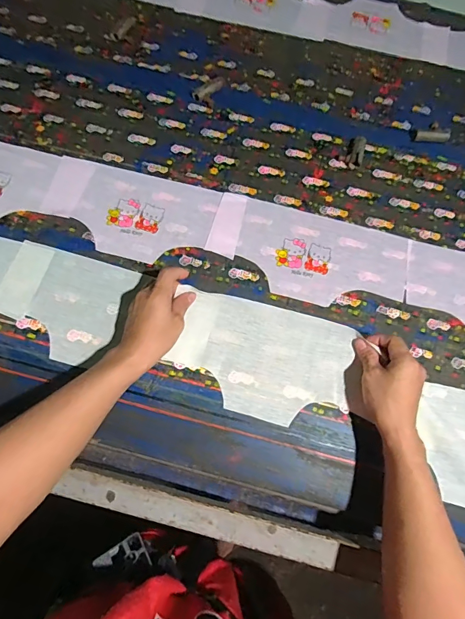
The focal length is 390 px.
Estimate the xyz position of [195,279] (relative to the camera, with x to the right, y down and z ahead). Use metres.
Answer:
(-0.055, -0.045, 0.572)

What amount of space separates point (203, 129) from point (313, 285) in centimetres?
34.9

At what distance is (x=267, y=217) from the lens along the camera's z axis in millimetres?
622

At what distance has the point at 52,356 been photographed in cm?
51.6

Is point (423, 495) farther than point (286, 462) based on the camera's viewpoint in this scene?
No

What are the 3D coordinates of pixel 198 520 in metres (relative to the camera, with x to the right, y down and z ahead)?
(-0.041, 0.258, 0.471)

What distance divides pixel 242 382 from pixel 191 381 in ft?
0.224

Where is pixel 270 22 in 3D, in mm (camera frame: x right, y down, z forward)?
(79, -598, 803)

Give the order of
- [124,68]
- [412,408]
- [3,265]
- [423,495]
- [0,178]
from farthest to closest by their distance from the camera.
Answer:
1. [124,68]
2. [0,178]
3. [3,265]
4. [412,408]
5. [423,495]

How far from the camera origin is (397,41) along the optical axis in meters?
0.798

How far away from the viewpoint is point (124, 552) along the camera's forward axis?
17.64 inches

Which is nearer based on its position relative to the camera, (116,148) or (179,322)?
(179,322)

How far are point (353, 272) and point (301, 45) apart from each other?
522 mm

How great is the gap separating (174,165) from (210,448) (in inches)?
17.90

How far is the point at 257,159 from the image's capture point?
665mm

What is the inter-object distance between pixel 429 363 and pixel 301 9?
2.545 feet

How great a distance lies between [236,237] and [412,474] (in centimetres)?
39.0

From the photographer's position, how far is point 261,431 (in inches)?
19.86

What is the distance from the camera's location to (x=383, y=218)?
0.637 metres

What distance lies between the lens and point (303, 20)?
0.808 metres

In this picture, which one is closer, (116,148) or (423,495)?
(423,495)

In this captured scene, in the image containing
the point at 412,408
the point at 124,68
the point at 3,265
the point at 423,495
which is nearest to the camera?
the point at 423,495

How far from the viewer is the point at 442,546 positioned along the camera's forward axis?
37.2 centimetres
